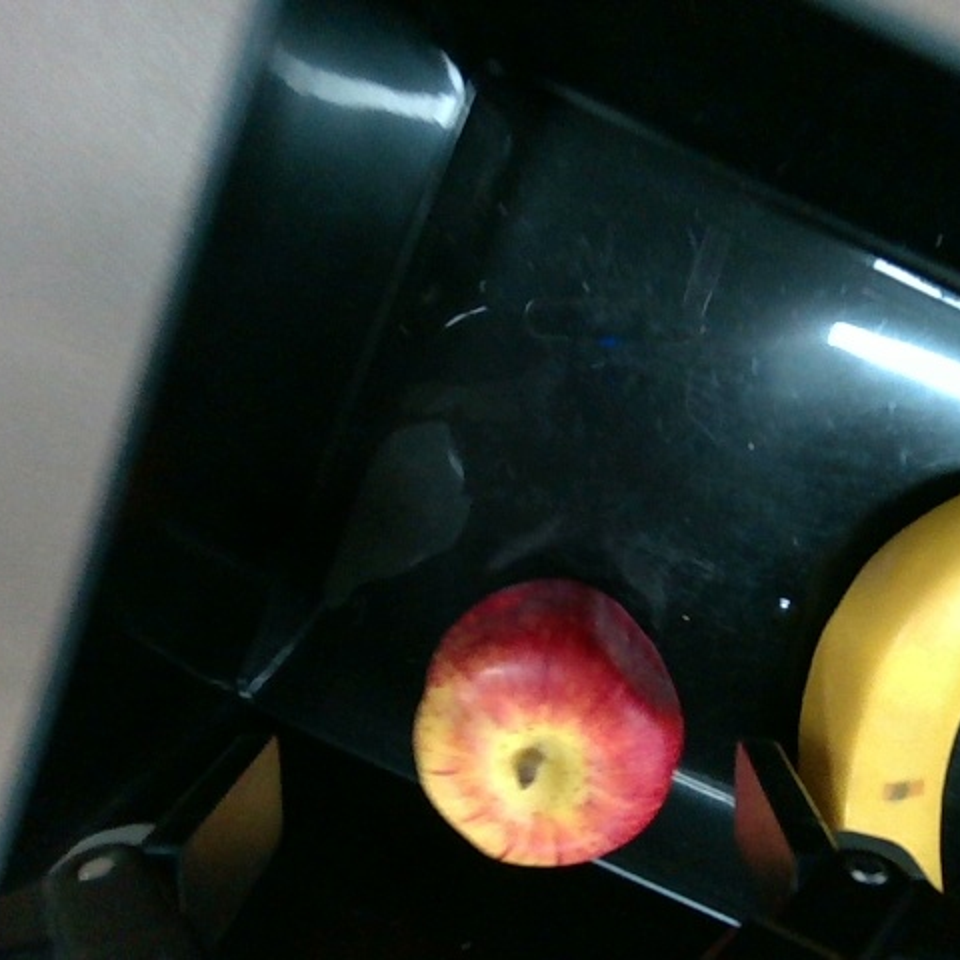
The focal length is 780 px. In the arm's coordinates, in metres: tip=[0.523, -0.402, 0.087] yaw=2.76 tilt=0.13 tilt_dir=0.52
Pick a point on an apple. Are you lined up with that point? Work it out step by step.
Apple: at (547, 731)
Where the gripper would land: (519, 733)
Gap right in the picture ≈ 0.006 m
Gap up in the picture ≈ 0.000 m
Picture right, in the arm's axes = (cos(yaw), sin(yaw)) = (cos(2.76), sin(2.76)) = (-0.928, 0.372)
Picture up, in the arm's axes = (-sin(yaw), cos(yaw)) = (-0.372, -0.928)
Move = gap right × picture right + gap up × picture up = 0.006 × (-0.928, 0.372) + 0.000 × (-0.372, -0.928) = (-0.006, 0.002) m
New position = tip + move = (0.523, -0.402) + (-0.006, 0.002) = (0.517, -0.400) m
Distance to move = √((-0.006)² + 0.002²) = 0.006 m
Lined up (within 0.02 m)? 0.006 < 0.02, so yes
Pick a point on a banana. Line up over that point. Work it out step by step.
Banana: at (939, 605)
Where the gripper would land: (519, 733)
Gap right in the picture ≈ 0.108 m
Gap up in the picture ≈ 0.022 m
Picture right, in the arm's axes = (cos(yaw), sin(yaw)) = (cos(2.76), sin(2.76)) = (-0.928, 0.372)
Picture up, in the arm's axes = (-sin(yaw), cos(yaw)) = (-0.372, -0.928)
Move = gap right × picture right + gap up × picture up = 0.108 × (-0.928, 0.372) + 0.022 × (-0.372, -0.928) = (-0.108, 0.020) m
New position = tip + move = (0.523, -0.402) + (-0.108, 0.020) = (0.415, -0.382) m
Distance to move = √((-0.108)² + 0.020²) = 0.110 m
Lined up already (within 0.02 m)? 0.110 ≥ 0.02, so no
